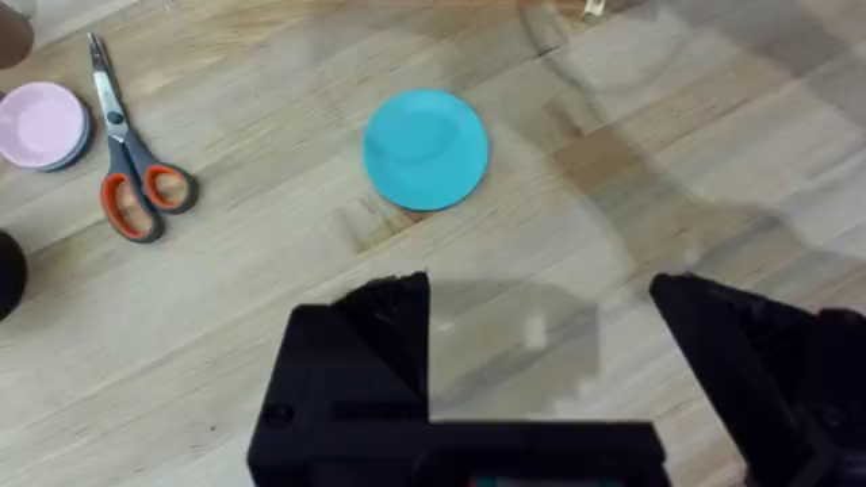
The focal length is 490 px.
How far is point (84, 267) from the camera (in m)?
0.440
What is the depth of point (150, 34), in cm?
47.2
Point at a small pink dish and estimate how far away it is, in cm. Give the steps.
Pixel: (41, 126)
Endpoints: (46, 81), (46, 171)
Size in the image = 171 - 81 = 90 px
Physical size ≈ 8.3 cm
Depth = focal length · physical size / size in the image = 490 · 8.3 / 90 = 45.2 cm
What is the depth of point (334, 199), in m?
0.451
